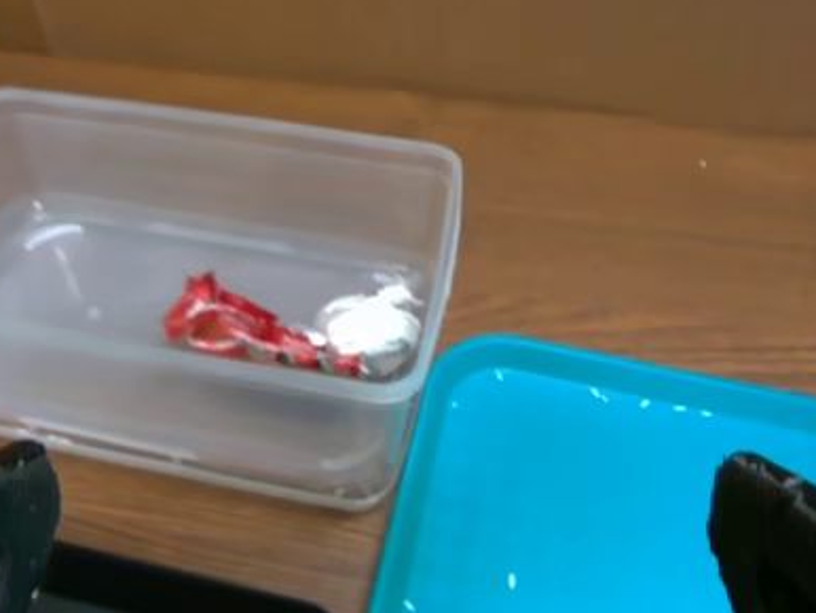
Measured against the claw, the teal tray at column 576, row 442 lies right.
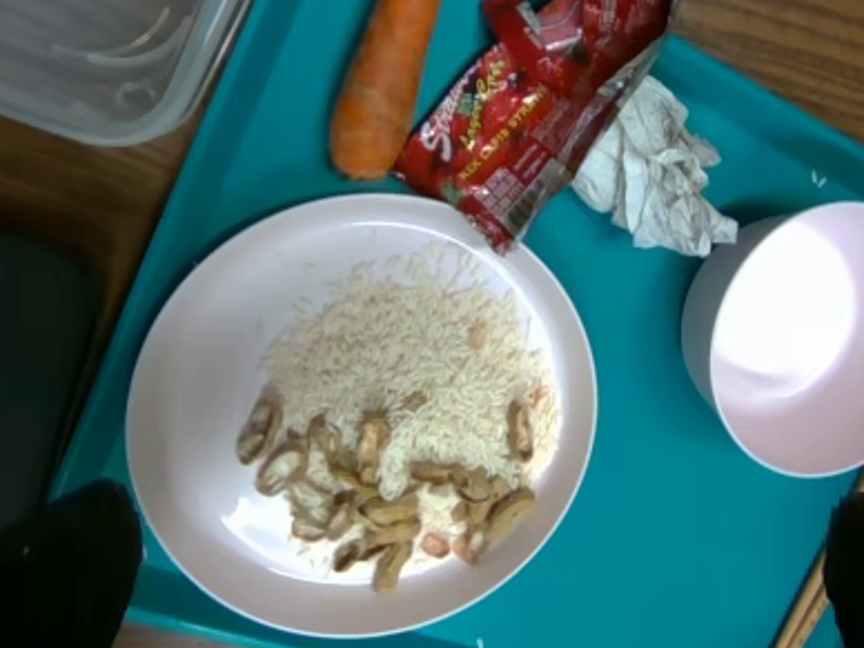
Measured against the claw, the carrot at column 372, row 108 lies left.
